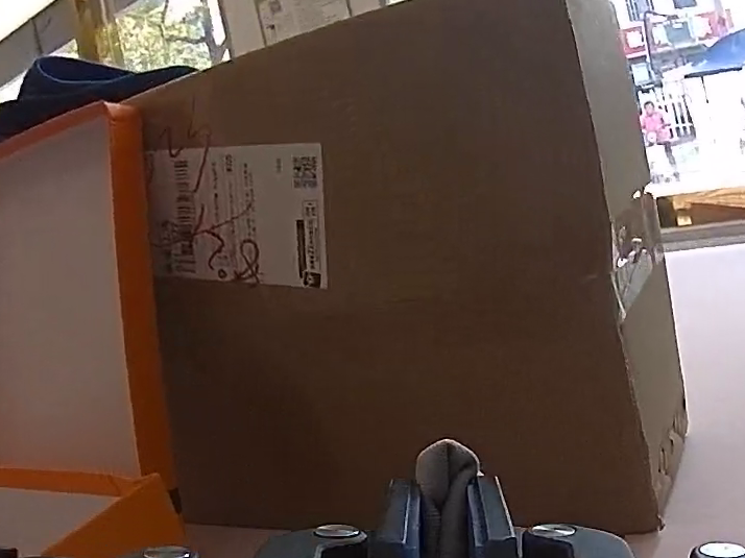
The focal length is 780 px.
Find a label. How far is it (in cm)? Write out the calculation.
Position in the image: (240, 212)
Edges: (236, 146), (238, 283)
Apparent size = sqrt((238 - 236)**2 + (283 - 146)**2) = 137 px
Physical size ~ 7.5 cm
Depth = focal length * physical size / apparent size = 780 * 7.5 / 137 = 42.7 cm
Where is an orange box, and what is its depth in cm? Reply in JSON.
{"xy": [43, 296], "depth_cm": 44.2}
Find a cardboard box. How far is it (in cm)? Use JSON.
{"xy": [408, 236], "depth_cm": 37.2}
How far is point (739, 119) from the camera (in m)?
3.17
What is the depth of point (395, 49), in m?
0.35
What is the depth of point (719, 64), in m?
3.12
